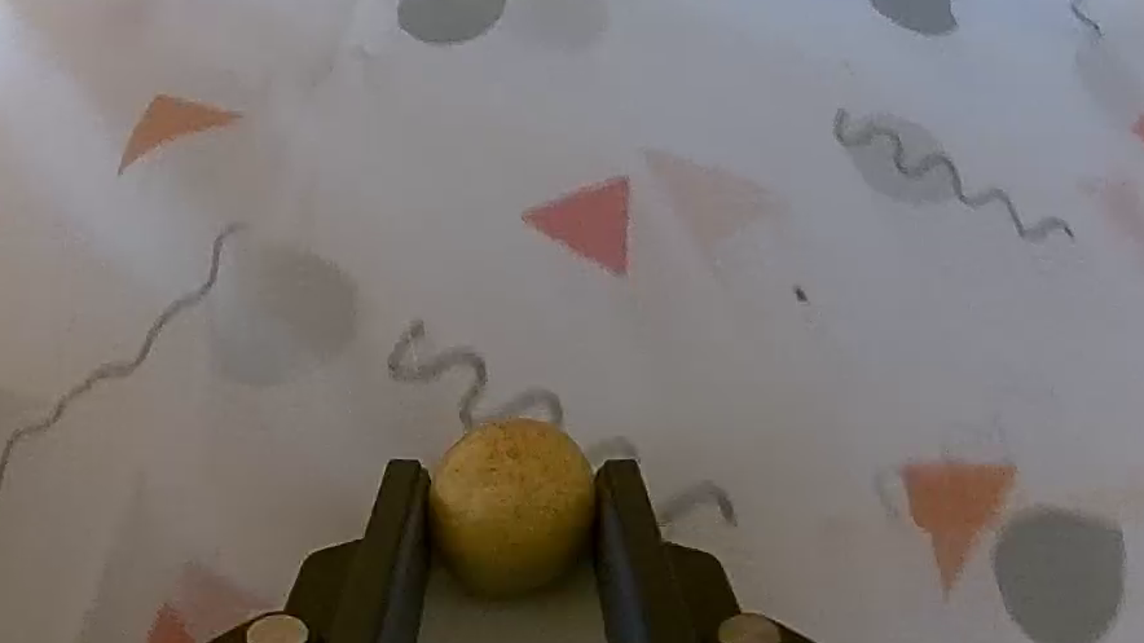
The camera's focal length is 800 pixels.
need distance the patterned cloth seen at column 1019, row 251 to the small yellow fruit seen at column 509, row 502
A) 13.4 centimeters
B) 24.5 centimeters
C) 44.7 centimeters
Answer:
A
Would a 1 centimeter slot accommodate the small yellow fruit seen at column 509, row 502 widthwise?
A) No
B) Yes
Answer:
A
